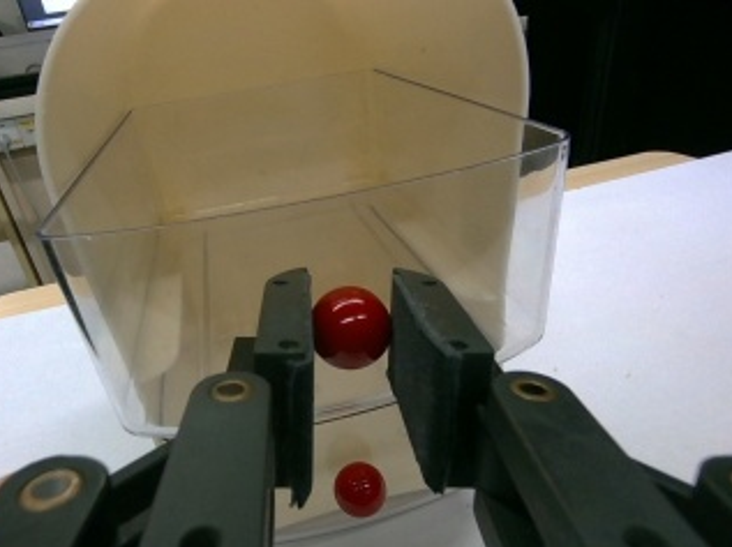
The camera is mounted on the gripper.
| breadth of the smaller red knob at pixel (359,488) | 1.6 centimetres |
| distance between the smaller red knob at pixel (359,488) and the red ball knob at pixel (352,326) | 8.8 centimetres |
